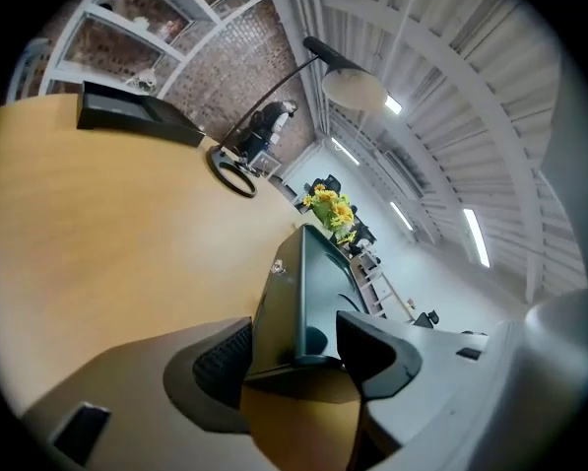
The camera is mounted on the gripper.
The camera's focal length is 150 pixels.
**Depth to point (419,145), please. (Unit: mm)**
It's 2017 millimeters away.

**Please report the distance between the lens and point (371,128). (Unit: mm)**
Maybe 2846 millimeters.

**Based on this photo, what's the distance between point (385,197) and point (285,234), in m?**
roughly 5.254 meters

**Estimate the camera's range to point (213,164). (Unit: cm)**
Point (213,164) sits about 31.8 centimeters away.

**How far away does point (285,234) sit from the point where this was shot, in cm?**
38.7 centimeters.

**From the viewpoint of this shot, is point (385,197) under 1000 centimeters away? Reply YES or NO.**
YES.

